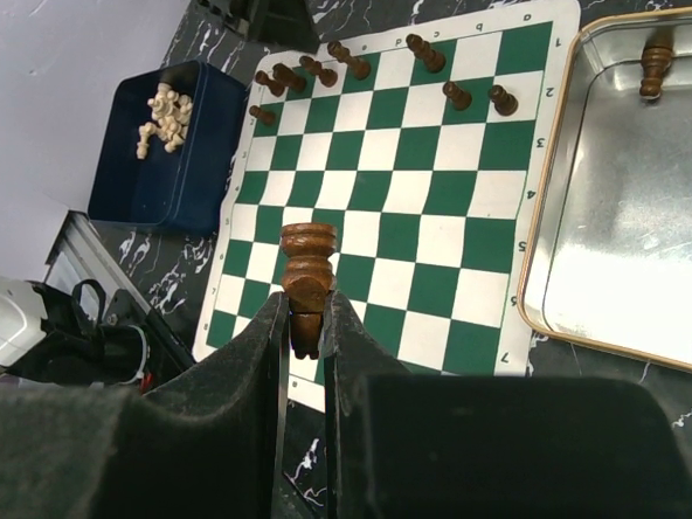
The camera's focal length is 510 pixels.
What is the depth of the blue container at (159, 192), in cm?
61.1
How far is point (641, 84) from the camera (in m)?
0.301
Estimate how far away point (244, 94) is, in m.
0.564
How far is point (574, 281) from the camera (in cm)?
31.3
